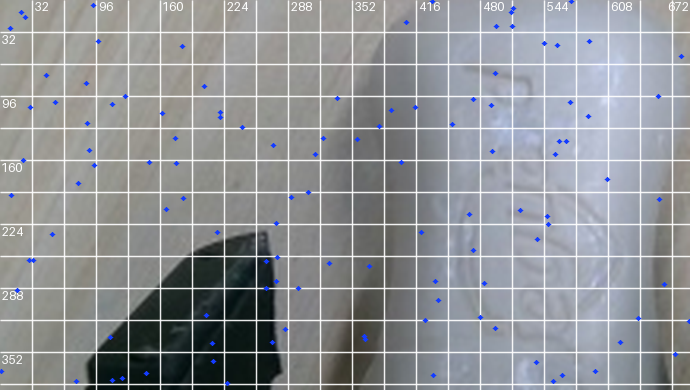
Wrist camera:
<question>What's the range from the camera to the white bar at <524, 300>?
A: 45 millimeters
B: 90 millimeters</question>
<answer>B: 90 millimeters</answer>
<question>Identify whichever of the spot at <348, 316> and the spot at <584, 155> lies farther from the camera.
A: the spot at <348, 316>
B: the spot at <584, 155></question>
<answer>A: the spot at <348, 316></answer>
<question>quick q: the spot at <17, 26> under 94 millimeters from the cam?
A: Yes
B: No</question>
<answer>B: No</answer>
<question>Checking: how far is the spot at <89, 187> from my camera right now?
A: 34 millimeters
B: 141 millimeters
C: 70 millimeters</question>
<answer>B: 141 millimeters</answer>
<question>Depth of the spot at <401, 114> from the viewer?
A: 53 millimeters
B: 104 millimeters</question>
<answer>B: 104 millimeters</answer>
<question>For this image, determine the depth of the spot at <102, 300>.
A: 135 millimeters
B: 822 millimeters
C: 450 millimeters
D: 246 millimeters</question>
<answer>A: 135 millimeters</answer>
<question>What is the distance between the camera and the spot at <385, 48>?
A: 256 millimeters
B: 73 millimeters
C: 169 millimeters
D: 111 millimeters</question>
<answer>D: 111 millimeters</answer>
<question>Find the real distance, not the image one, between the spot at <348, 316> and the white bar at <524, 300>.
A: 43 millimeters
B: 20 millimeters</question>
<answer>A: 43 millimeters</answer>
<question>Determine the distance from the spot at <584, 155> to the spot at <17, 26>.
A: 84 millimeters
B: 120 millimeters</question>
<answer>B: 120 millimeters</answer>
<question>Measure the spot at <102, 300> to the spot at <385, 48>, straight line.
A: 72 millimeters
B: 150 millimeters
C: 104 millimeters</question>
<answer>A: 72 millimeters</answer>
